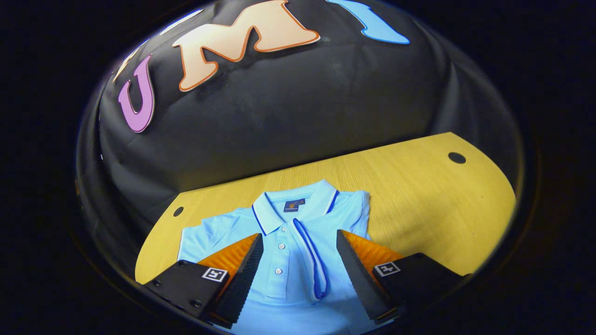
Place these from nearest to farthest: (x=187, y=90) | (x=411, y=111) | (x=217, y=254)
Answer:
(x=217, y=254), (x=187, y=90), (x=411, y=111)

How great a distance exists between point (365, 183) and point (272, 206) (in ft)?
0.633

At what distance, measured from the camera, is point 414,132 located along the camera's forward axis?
341 mm

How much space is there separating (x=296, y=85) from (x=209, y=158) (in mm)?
317

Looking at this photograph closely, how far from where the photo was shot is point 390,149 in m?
0.349

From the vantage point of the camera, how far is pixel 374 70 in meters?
0.234

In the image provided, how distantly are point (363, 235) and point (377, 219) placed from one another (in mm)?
42

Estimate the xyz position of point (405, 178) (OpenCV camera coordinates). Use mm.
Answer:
(220, 18, 247)

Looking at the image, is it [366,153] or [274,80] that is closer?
[274,80]

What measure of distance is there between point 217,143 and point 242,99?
0.476 feet

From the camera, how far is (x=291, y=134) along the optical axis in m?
0.340

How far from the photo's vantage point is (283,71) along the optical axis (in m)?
0.243

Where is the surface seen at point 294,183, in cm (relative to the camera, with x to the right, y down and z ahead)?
(-1.0, 3.3, 34.8)

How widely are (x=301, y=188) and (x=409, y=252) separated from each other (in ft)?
0.812

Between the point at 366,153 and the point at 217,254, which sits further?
the point at 366,153

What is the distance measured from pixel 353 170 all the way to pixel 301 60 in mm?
303

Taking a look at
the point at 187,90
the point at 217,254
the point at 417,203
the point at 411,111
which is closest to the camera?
the point at 217,254

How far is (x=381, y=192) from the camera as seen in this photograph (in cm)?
24.2

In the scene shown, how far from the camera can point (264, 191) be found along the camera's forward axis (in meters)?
0.351

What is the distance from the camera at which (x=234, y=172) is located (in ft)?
1.338

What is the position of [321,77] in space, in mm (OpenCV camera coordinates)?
(50, -225, 255)

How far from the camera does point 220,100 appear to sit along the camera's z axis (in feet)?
0.883

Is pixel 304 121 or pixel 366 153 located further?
pixel 366 153
